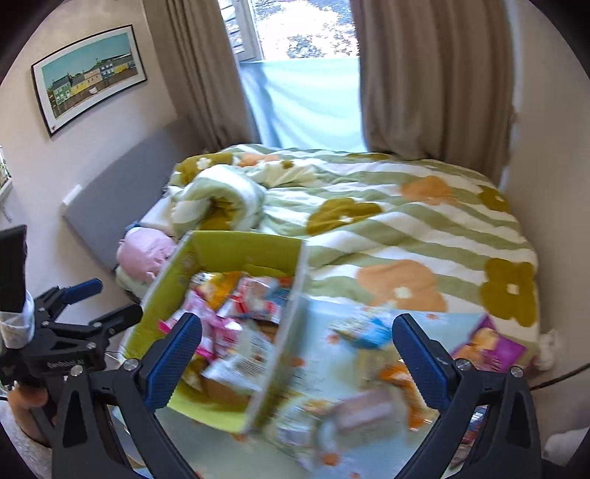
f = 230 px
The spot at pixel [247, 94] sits 1.19 meters from the camera.
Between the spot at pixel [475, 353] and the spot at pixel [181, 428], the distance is 0.51 meters.
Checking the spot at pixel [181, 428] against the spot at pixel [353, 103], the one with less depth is the spot at pixel [181, 428].
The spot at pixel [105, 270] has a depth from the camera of 0.94 meters.
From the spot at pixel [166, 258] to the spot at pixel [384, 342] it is 0.83 meters.
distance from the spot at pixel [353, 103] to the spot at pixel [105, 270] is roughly 1.75 meters
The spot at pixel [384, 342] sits 0.28 meters from the camera.
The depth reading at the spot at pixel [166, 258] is 0.80 meters.
